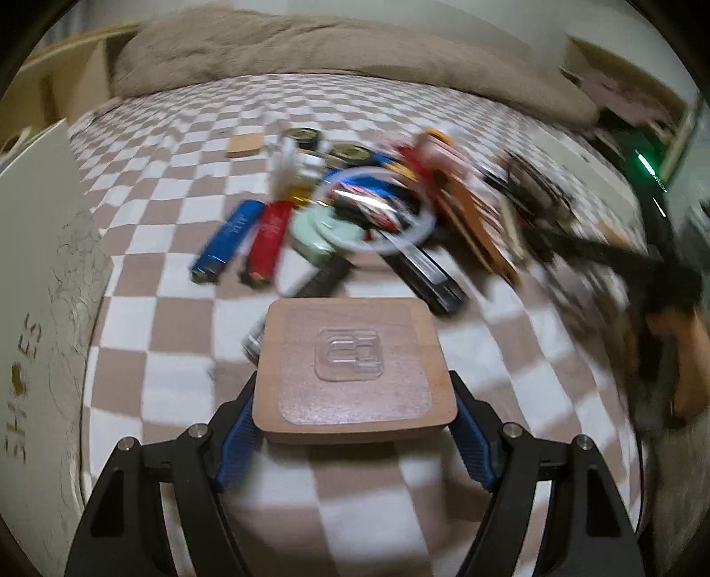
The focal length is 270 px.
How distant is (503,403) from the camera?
125 millimetres

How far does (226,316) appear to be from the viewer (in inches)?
5.43

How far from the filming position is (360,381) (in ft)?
0.314

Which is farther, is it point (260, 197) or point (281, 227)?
point (260, 197)

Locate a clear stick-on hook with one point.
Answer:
(353, 369)

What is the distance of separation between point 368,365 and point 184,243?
15.7cm

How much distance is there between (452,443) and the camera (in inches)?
4.37

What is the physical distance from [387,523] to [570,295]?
0.724ft

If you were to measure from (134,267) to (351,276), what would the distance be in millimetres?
154

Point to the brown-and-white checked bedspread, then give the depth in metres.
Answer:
(169,213), 0.182 metres

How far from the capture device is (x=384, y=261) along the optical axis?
175 mm

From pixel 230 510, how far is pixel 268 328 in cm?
8.2

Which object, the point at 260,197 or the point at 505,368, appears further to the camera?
the point at 260,197

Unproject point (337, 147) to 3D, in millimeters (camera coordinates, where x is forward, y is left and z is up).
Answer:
(241, 14, 159)

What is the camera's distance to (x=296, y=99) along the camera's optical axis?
374 millimetres

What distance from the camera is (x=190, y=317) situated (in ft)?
0.438

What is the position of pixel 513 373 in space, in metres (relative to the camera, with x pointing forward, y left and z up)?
(0.136, -0.094, -0.040)

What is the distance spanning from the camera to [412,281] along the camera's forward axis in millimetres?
163

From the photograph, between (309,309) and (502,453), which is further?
(309,309)
